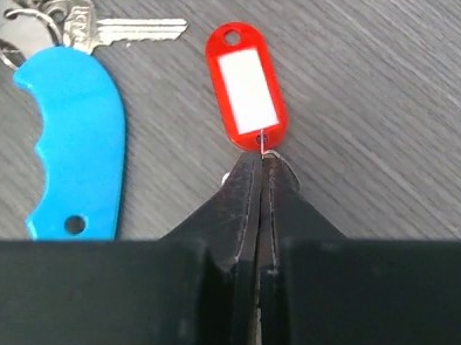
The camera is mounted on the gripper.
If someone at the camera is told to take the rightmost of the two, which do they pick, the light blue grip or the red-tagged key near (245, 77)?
the red-tagged key

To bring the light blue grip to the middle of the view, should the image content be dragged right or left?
right

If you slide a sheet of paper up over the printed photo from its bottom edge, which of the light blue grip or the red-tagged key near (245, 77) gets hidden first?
the light blue grip

